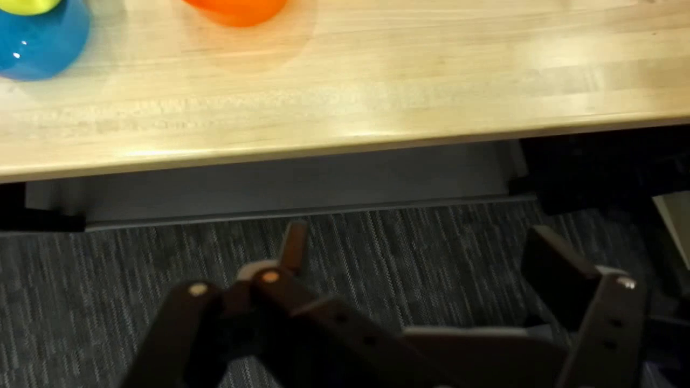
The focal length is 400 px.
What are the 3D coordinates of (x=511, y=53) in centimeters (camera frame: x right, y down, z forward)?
(15.0, -12.8, 35.8)

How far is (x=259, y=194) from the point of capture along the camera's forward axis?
1.369 m

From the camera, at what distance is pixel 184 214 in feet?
4.468

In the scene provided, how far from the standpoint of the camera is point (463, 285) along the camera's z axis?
1384 millimetres

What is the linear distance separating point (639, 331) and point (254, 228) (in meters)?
1.395

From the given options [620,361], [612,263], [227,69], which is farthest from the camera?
[612,263]

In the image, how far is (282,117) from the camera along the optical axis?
13.64 inches

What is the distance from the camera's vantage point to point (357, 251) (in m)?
1.403

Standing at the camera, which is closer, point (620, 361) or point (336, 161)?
point (620, 361)

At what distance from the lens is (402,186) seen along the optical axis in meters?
1.381

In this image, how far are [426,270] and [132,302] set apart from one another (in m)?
1.042

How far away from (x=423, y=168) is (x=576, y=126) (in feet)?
3.397

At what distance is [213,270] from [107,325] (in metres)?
0.409

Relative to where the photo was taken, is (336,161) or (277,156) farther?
(336,161)

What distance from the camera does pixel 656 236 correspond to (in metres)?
1.202

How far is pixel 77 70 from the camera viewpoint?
0.347 metres

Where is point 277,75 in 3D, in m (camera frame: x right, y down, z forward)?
(-0.060, -0.105, 0.351)

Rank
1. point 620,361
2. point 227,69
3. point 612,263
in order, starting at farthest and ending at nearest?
point 612,263, point 227,69, point 620,361

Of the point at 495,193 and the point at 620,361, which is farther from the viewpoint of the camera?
the point at 495,193

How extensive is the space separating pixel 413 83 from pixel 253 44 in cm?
14.7

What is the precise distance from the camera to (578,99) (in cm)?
35.2

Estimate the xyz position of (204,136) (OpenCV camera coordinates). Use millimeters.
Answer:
(-122, -50, 341)

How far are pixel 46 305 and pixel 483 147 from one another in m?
1.634
